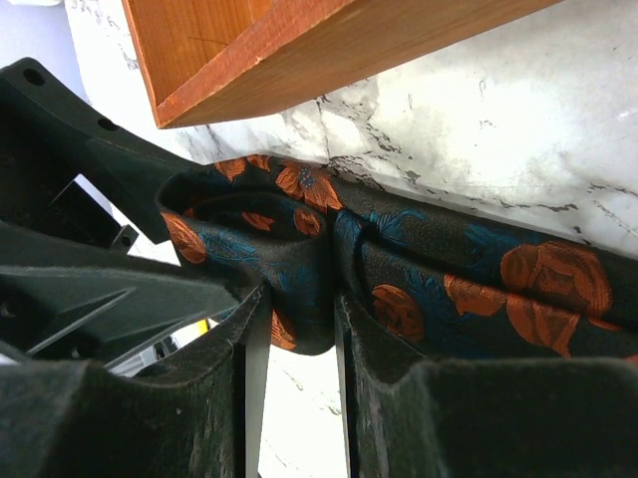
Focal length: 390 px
Operator: For this image, determine the depth of pixel <255, 169>. Answer in cm. Just the number.
Robot: 15.0
Operator: I need to know which of pixel <234, 136> and pixel <372, 178> is farther from the camera.
Robot: pixel <234, 136>
Operator: I need the actual distance from pixel <327, 236> to pixel <234, 136>, not the on-screen one. Answer in cm. Just the number.
Robot: 9.7
Operator: Could you figure out which of pixel <381, 187> and pixel <504, 277> is farther away?
Robot: pixel <381, 187>
Operator: Estimate the distance from the camera to pixel <601, 188>. Answer in cm. Just the number.
Robot: 7.7
Operator: Tell me the distance between the camera and pixel <327, 236>. Answer in cm. Just the number.
Robot: 12.8
